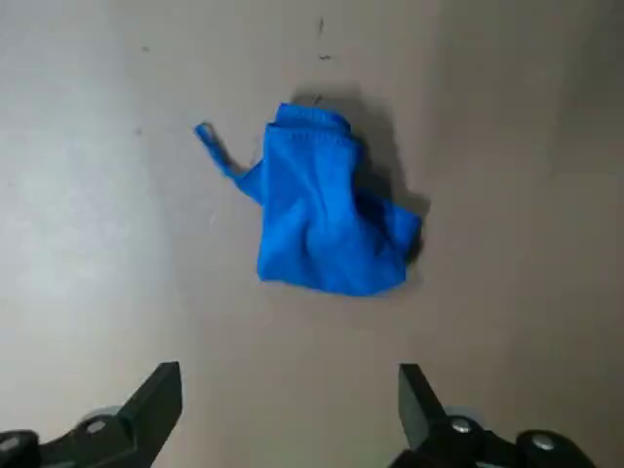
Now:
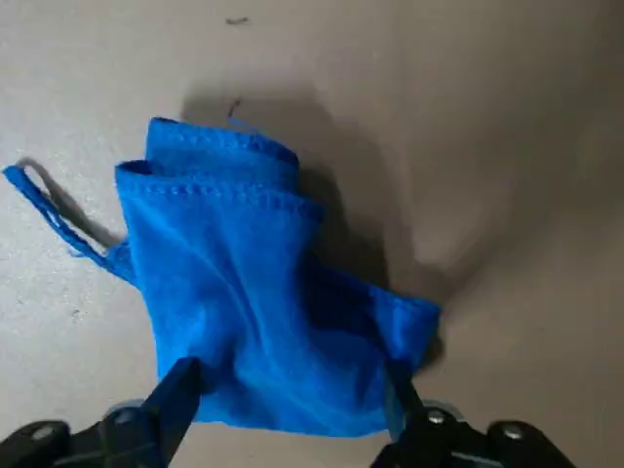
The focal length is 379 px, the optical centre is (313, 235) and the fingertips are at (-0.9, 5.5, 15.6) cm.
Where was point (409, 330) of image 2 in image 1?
[404, 228]
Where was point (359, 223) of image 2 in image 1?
[378, 169]
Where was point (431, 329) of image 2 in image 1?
[416, 229]
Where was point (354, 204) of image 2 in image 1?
[376, 159]
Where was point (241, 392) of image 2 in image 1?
[308, 259]
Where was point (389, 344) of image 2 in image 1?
[393, 238]
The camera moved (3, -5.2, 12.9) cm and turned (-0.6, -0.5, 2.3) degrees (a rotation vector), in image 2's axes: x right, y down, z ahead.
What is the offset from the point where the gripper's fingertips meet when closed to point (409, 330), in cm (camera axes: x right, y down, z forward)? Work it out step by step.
In image 1: (404, 228)
Lens distortion: small
Without the rotation = (404, 228) rotated by (0.6, 0.5, -2.3) degrees = (407, 220)
Parallax in y = 220 - 330 = -110 px
Pixels from centre = 220 - 235 = -15 px
Depth = (focal length * move down - pixels from centre * move ahead) / parallax = (379 * (-5.2) - (-15) * 12.9) / (-110) = (-1970.8 - (-193.5)) / (-110) = -1777.3 / (-110) = 16.2 cm
Right of the camera = (x - centre x) * depth / focal length = (409 - 313) * 16.2 / 379 = 4.1 cm
Down from the camera = (y - centre y) * depth / focal length = (330 - 235) * 16.2 / 379 = 4.1 cm
From the fingertips = (right, down, depth) - fingertips = (4.1, 4.1, 16.2) - (-0.9, 5.5, 15.6) = (5.0, -1.4, 0.6) cm
Between the fingers? no
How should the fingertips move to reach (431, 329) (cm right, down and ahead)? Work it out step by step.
In image 1: (416, 229)
Lens distortion: small
Without the rotation = (416, 229) rotated by (0.6, 0.5, -2.3) degrees = (419, 221)
Parallax in y = 221 - 329 = -108 px
Pixels from centre = 221 - 235 = -14 px
Depth = (focal length * move down - pixels from centre * move ahead) / parallax = (379 * (-5.2) - (-14) * 12.9) / (-108) = (-1970.8 - (-180.6)) / (-108) = -1790.2 / (-108) = 16.6 cm
Right of the camera = (x - centre x) * depth / focal length = (431 - 313) * 16.6 / 379 = 5.2 cm
Down from the camera = (y - centre y) * depth / focal length = (329 - 235) * 16.6 / 379 = 4.1 cm
From the fingertips = (right, down, depth) - fingertips = (5.2, 4.1, 16.6) - (-0.9, 5.5, 15.6) = (6.1, -1.4, 1.0) cm
Between the fingers? no
